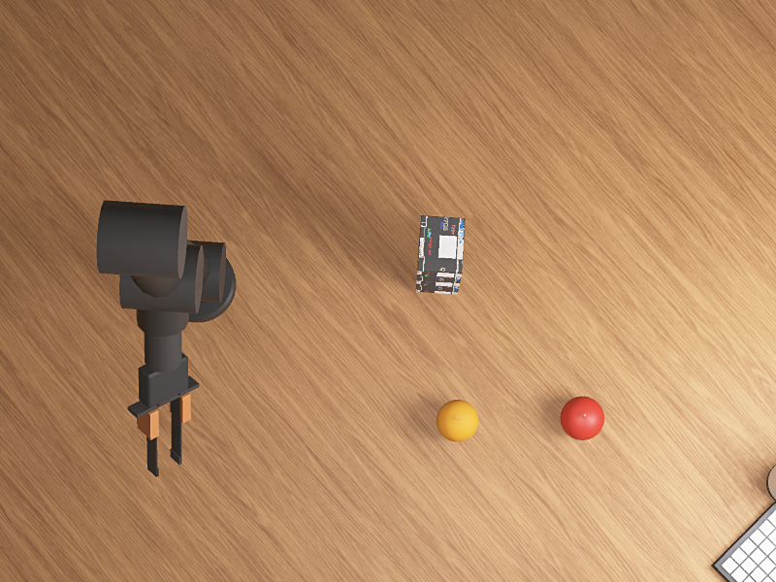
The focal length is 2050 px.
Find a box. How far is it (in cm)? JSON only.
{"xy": [440, 254], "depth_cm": 281.8}
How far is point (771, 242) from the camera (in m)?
3.012
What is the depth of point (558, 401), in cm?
297.5
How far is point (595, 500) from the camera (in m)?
2.952
